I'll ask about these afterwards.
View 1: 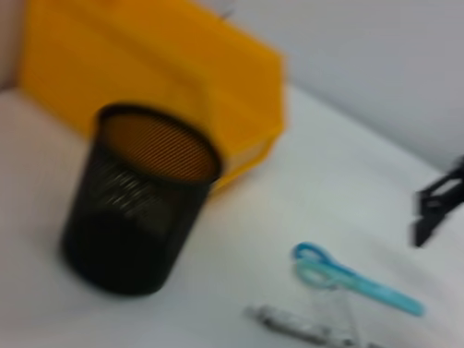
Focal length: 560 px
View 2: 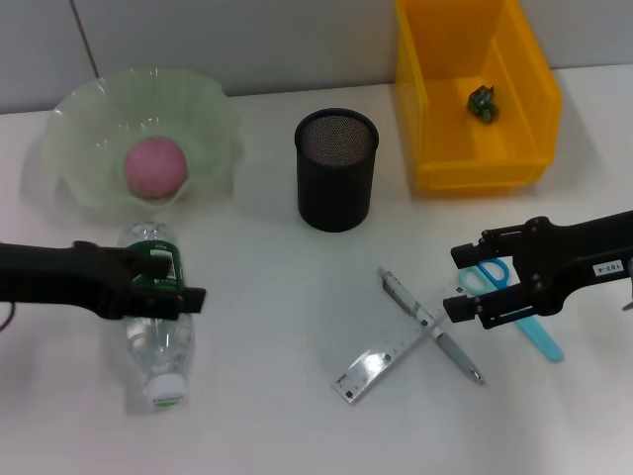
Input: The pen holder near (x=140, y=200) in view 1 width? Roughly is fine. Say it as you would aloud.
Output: Seven centimetres
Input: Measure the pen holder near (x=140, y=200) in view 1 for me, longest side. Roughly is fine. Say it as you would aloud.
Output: Twelve centimetres
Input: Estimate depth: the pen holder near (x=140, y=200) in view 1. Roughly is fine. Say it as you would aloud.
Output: Thirty-two centimetres
